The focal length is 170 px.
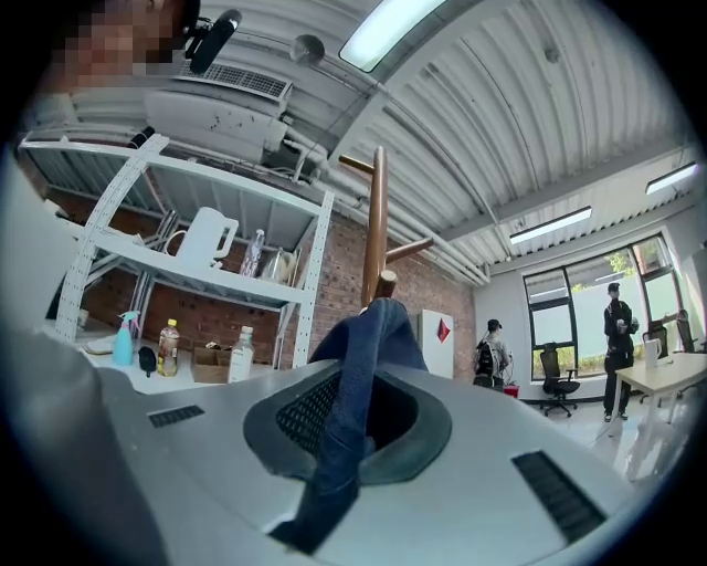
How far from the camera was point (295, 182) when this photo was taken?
1296 mm

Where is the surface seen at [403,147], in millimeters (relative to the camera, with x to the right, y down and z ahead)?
(471, -1255, 1301)

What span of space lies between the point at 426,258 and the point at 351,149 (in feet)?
6.134

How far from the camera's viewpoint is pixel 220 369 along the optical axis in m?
0.502

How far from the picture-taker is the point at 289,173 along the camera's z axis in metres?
1.350

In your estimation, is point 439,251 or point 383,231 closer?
point 383,231

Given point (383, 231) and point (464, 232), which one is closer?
point (383, 231)

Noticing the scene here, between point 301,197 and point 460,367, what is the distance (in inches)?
136.57

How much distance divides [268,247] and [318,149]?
36.34 inches

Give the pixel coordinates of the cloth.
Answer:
[351, 380]

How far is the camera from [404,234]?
6.511 ft

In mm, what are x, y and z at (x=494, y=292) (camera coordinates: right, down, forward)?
(3026, 263, 2974)

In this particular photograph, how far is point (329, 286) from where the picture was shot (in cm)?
147.9

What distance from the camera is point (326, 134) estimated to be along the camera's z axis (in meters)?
1.222

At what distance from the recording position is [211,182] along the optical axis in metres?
0.571

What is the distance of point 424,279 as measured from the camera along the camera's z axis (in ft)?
7.746

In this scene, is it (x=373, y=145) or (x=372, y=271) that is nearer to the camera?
(x=372, y=271)

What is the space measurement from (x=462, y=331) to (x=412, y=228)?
7.188 ft
